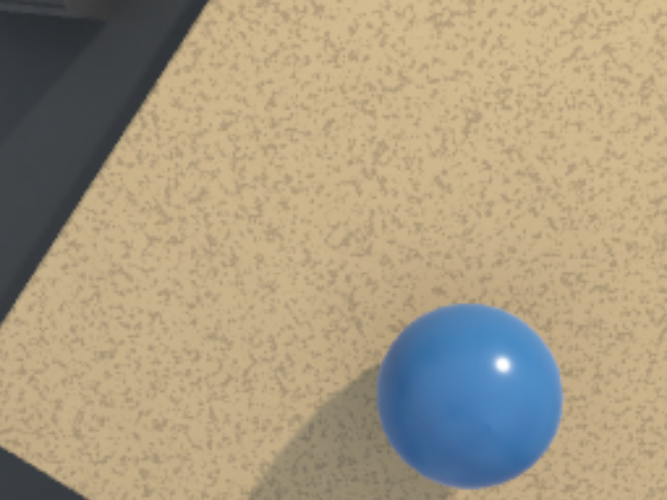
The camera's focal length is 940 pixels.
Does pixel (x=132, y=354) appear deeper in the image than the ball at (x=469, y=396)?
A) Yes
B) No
A
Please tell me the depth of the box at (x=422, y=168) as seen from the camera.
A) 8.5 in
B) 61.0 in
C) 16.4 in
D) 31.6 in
A
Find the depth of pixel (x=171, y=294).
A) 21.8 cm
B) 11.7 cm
A
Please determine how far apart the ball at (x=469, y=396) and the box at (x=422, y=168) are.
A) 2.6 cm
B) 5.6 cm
B
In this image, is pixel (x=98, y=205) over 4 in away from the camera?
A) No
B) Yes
B
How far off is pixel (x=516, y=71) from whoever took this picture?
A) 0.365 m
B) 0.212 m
B
